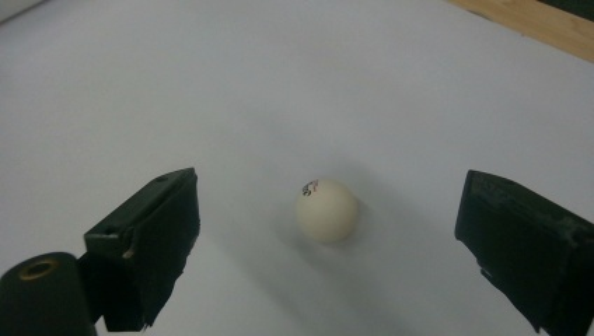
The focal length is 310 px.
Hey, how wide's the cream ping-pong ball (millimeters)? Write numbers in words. thirty-six millimetres
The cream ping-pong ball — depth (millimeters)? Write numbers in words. one hundred seventy-nine millimetres
